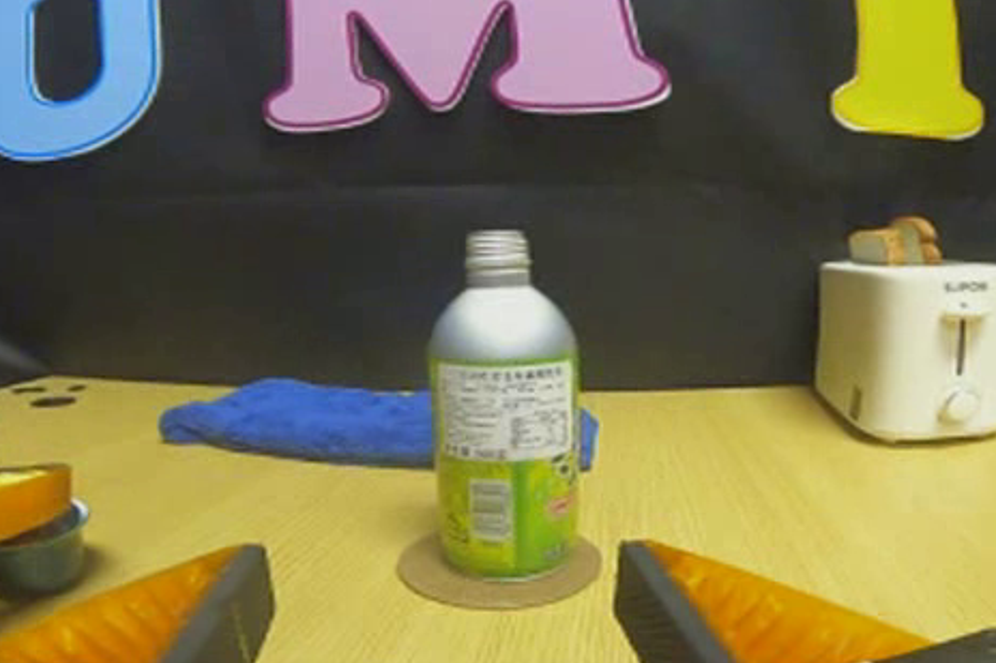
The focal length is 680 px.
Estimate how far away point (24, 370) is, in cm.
73.5
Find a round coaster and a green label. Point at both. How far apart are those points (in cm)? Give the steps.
Round coaster: pixel (436, 582), depth ~ 28.9 cm
Green label: pixel (503, 404), depth ~ 26.1 cm
Gap across the image ~ 10.3 cm
Depth gap = 28.9 - 26.1 = 2.8 cm
Straight-line distance = sqrt(gap across the image**2 + depth gap**2) = sqrt(10.3**2 + 2.8**2) = 10.7 cm
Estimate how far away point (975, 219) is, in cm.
50.1
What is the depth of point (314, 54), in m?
0.586
